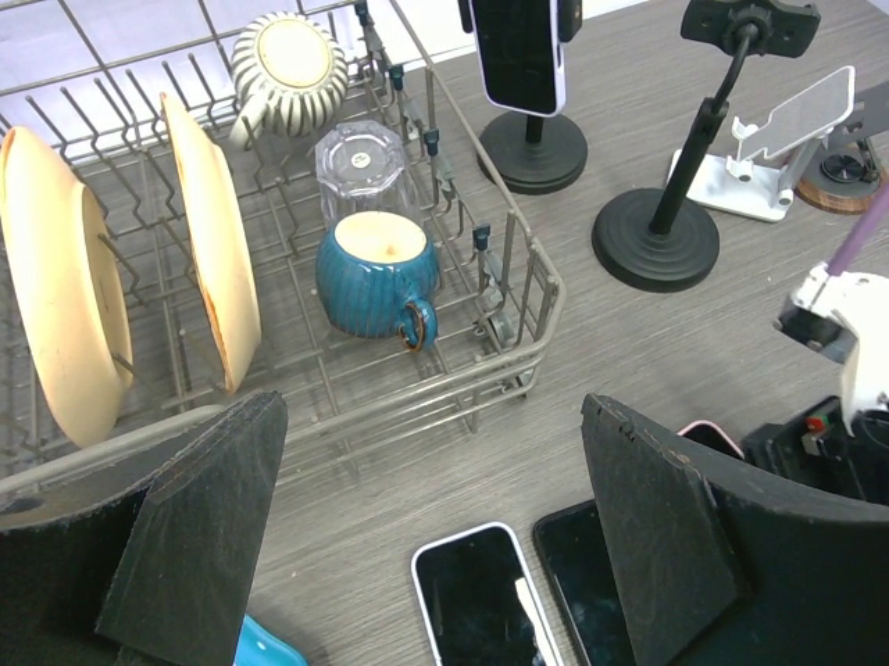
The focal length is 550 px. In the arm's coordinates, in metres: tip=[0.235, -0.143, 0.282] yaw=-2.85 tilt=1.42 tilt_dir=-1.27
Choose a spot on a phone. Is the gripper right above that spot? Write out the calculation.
Phone: at (479, 602)
Spot straight below the gripper: (455, 556)
Error right in the picture ≈ 0.015 m
Error up in the picture ≈ -0.029 m
Picture right, in the arm's axes = (cos(yaw), sin(yaw)) = (cos(-2.85), sin(-2.85)) = (-0.958, -0.287)
Picture up, in the arm's axes = (-sin(yaw), cos(yaw)) = (0.287, -0.958)
Move = error right × picture right + error up × picture up = 0.015 × (-0.958, -0.287) + (-0.029) × (0.287, -0.958) = (-0.023, 0.023) m
New position = tip + move = (0.235, -0.143) + (-0.023, 0.023) = (0.212, -0.120) m
Distance to move = √((-0.023)² + 0.023²) = 0.033 m
Lined up (within 0.02 m)? 0.033 ≥ 0.02, so no
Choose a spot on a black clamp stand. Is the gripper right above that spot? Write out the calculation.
Black clamp stand: at (656, 239)
Spot straight below the gripper: (455, 556)
Error right in the picture ≈ 0.183 m
Error up in the picture ≈ 0.257 m
Picture right, in the arm's axes = (cos(yaw), sin(yaw)) = (cos(-2.85), sin(-2.85)) = (-0.958, -0.287)
Picture up, in the arm's axes = (-sin(yaw), cos(yaw)) = (0.287, -0.958)
Move = error right × picture right + error up × picture up = 0.183 × (-0.958, -0.287) + 0.257 × (0.287, -0.958) = (-0.102, -0.299) m
New position = tip + move = (0.235, -0.143) + (-0.102, -0.299) = (0.133, -0.442) m
Distance to move = √((-0.102)² + (-0.299)²) = 0.316 m
Lined up (within 0.02 m)? 0.316 ≥ 0.02, so no
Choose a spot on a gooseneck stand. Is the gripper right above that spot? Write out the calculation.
Gooseneck stand: at (538, 153)
Spot straight below the gripper: (455, 556)
Error right in the picture ≈ 0.089 m
Error up in the picture ≈ 0.370 m
Picture right, in the arm's axes = (cos(yaw), sin(yaw)) = (cos(-2.85), sin(-2.85)) = (-0.958, -0.287)
Picture up, in the arm's axes = (-sin(yaw), cos(yaw)) = (0.287, -0.958)
Move = error right × picture right + error up × picture up = 0.089 × (-0.958, -0.287) + 0.370 × (0.287, -0.958) = (0.021, -0.380) m
New position = tip + move = (0.235, -0.143) + (0.021, -0.380) = (0.256, -0.523) m
Distance to move = √(0.021² + (-0.380)²) = 0.381 m
Lined up (within 0.02 m)? 0.381 ≥ 0.02, so no
